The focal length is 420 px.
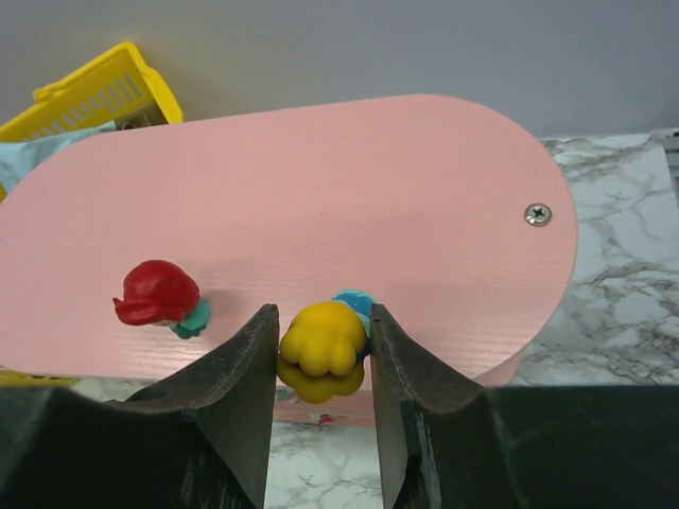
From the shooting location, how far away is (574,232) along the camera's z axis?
20.3cm

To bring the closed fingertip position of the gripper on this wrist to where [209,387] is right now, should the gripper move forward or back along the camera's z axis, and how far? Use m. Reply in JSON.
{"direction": "back", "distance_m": 0.074}

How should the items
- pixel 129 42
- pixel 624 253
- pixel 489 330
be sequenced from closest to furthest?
pixel 489 330, pixel 624 253, pixel 129 42

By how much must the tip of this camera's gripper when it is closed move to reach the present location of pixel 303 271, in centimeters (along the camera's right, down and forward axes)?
(-1.5, -1.1, 8.2)

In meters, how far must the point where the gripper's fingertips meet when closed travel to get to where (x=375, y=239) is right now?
0.088

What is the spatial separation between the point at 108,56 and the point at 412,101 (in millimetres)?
536

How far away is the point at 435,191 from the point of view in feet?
0.757

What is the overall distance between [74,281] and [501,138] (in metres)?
0.278

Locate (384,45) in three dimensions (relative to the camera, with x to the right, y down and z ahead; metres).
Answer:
(0.056, -0.280, 0.548)

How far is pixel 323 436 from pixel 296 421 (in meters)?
0.040

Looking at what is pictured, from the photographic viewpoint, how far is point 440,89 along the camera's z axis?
60.2cm

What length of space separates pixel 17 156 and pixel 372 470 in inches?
23.62

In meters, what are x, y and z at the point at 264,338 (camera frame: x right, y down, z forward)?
(-0.021, 0.022, 0.110)

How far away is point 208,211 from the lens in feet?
0.865

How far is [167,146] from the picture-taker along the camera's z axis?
296mm

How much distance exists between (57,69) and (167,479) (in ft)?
2.654

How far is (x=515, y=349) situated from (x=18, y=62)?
0.827 metres

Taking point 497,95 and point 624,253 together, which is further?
point 497,95

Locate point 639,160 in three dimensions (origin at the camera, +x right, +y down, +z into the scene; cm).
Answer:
(42.6, -13.8, 59.1)

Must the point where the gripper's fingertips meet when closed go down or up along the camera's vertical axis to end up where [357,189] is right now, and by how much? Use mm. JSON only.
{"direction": "up", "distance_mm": 59}

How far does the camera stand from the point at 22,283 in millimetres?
278

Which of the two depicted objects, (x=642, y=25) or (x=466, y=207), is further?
(x=642, y=25)

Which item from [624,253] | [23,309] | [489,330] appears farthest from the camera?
[624,253]

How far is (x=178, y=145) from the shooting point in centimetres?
29.3

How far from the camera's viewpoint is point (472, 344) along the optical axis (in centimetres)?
19.6

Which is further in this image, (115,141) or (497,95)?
(497,95)

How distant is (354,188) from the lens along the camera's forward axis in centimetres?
24.4
